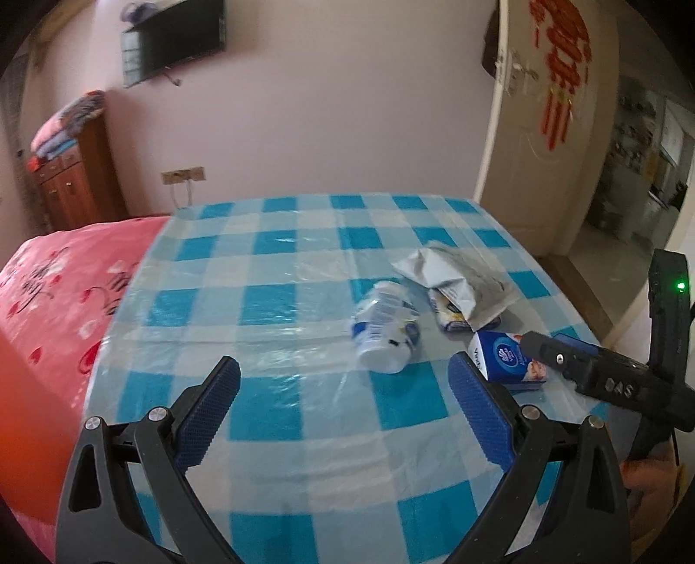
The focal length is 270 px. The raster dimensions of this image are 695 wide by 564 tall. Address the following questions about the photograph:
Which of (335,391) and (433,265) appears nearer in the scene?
(335,391)

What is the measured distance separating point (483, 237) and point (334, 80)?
3.834 feet

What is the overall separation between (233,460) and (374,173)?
1473 millimetres

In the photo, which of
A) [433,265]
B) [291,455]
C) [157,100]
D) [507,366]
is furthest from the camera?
[157,100]

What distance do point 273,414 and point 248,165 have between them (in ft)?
4.92

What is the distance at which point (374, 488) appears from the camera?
5.57 inches

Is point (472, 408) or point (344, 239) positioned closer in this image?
point (472, 408)

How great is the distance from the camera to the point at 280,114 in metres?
1.17

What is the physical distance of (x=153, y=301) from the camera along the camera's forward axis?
0.25m

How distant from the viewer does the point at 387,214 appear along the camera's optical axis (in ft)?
1.38

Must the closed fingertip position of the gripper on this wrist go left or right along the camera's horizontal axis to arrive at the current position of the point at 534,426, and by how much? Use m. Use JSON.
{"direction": "right", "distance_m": 0.059}

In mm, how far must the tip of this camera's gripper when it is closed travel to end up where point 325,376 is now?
90

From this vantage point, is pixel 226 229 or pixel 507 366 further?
pixel 226 229

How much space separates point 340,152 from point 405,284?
1244mm

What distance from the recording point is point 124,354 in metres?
0.19

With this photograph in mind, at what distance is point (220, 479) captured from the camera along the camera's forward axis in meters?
0.14

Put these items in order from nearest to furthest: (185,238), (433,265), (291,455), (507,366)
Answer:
(291,455) < (507,366) < (433,265) < (185,238)

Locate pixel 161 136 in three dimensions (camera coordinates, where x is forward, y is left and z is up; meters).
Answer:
(1.179, 1.135, 0.916)

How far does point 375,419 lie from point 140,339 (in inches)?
9.44

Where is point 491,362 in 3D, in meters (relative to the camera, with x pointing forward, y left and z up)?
(0.192, -0.124, -0.066)

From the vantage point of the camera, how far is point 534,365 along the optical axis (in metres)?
0.19

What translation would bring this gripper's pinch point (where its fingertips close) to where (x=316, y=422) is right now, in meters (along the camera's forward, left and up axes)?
(0.048, 0.020, -0.069)

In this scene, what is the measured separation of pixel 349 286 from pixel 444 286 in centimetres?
10.2

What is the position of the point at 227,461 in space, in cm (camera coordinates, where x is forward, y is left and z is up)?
(14.6, 8.3, -12.8)

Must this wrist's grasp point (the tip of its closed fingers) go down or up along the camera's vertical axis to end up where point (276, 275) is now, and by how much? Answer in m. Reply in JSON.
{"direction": "up", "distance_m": 0.044}

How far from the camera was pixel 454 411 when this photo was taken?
0.19 m

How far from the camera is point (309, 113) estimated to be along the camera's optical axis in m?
1.17
